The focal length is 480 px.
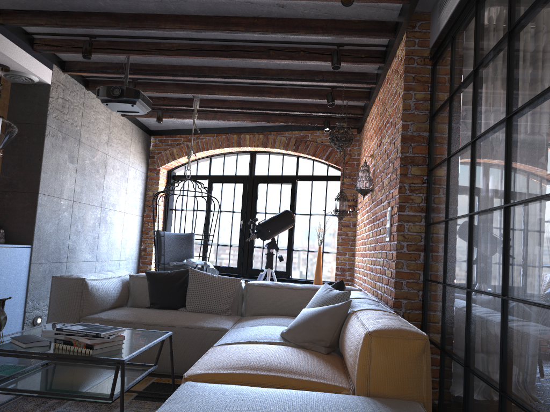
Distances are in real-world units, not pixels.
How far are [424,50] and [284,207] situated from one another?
4188 centimetres

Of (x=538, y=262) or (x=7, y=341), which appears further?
(x=7, y=341)

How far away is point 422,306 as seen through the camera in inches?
126

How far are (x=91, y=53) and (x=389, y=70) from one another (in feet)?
8.58

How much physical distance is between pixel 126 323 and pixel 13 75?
2649 millimetres

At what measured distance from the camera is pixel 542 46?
1743 millimetres

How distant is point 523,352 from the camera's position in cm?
174

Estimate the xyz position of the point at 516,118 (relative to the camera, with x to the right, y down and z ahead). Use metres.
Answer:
(0.98, -0.37, 1.93)

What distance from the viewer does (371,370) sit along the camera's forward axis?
2.04m

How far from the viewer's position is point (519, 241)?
1841 mm

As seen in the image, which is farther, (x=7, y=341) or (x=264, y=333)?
(x=264, y=333)

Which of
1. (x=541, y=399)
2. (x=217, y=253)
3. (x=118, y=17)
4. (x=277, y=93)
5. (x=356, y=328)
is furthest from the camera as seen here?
(x=217, y=253)

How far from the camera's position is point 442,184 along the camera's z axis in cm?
296

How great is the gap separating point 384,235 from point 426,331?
0.93 m

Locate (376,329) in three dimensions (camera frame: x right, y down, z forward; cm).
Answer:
(45, 53, 208)

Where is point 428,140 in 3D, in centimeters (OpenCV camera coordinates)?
(108, -48, 333)

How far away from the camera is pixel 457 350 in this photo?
249 cm

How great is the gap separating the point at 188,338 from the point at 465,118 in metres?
2.34

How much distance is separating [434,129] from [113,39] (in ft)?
9.52

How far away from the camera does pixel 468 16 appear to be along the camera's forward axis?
2651 millimetres

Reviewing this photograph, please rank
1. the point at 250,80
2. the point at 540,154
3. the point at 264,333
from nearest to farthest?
the point at 540,154 → the point at 264,333 → the point at 250,80

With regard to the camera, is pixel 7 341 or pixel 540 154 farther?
pixel 7 341

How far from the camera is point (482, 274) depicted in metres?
2.20
